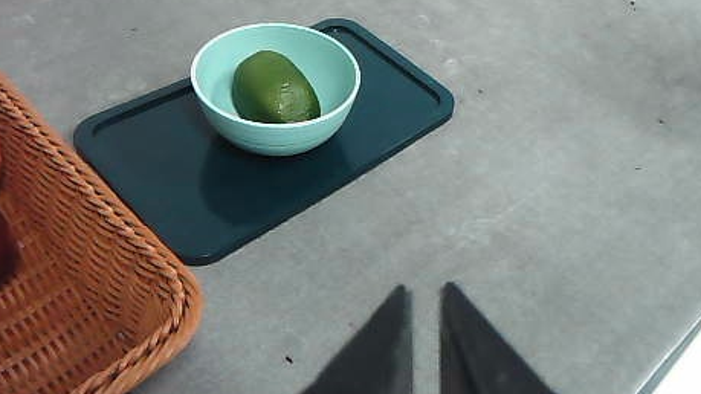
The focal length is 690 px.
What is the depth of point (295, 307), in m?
0.440
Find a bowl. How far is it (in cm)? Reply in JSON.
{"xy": [216, 60], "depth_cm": 53.2}
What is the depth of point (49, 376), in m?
0.378
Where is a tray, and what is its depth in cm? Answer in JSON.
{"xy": [173, 184], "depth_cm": 49.5}
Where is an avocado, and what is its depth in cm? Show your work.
Pixel: (274, 87)
Edge pixels: (232, 87), (310, 87)
Apparent span = 310 - 232 = 78 px
True span ≈ 5.8 cm
Distance = focal length × true span / apparent span = 690 × 5.8 / 78 = 51.3 cm
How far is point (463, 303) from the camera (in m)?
0.112
